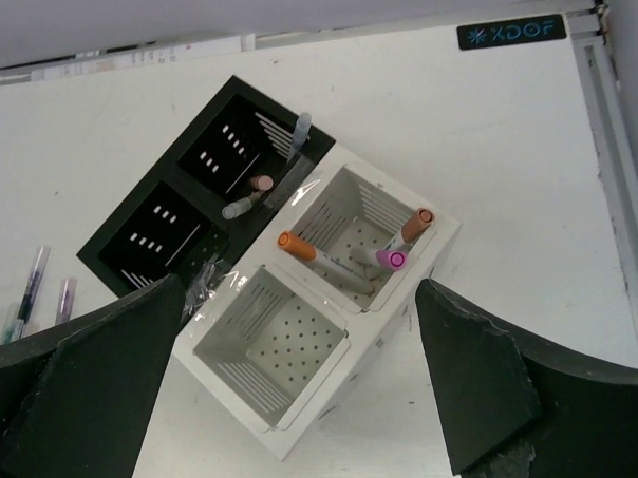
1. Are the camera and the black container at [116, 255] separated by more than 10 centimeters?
Yes.
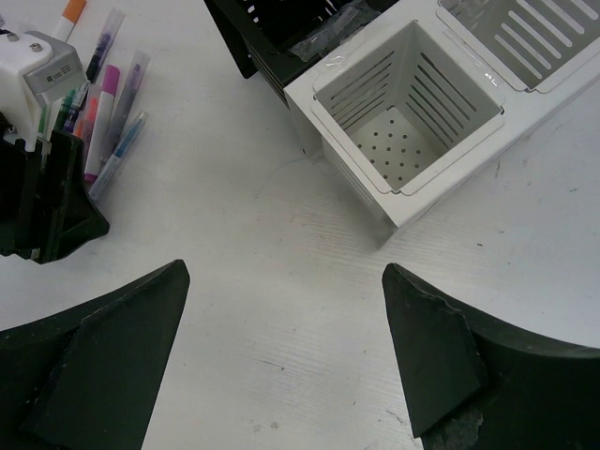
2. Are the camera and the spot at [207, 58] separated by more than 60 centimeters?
No.
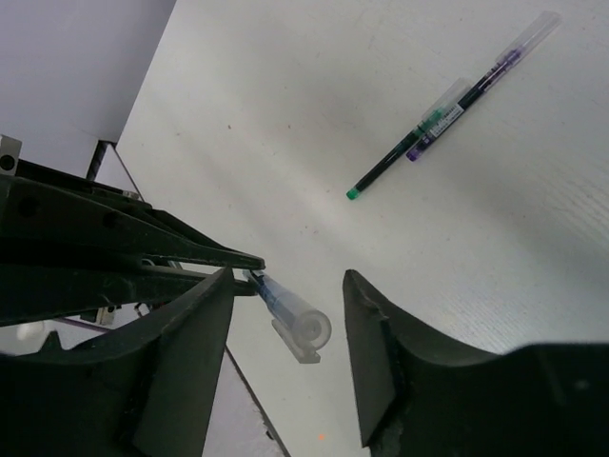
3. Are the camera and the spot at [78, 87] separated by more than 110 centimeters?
No.
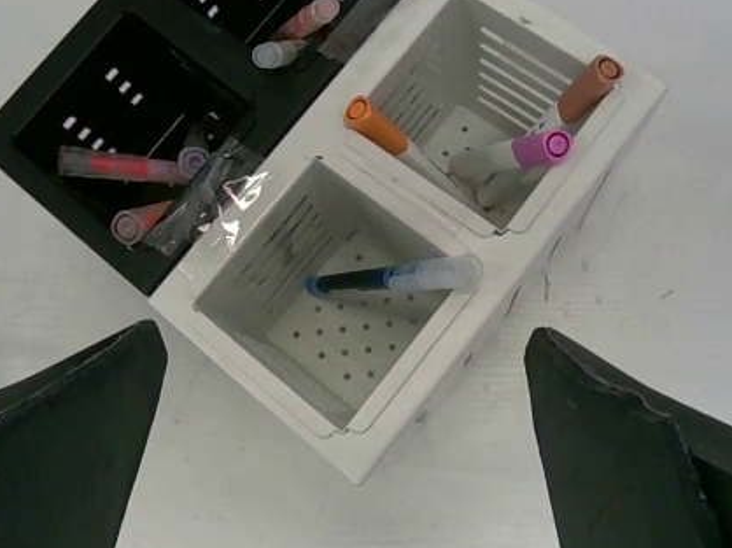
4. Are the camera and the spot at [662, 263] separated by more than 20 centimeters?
Yes.
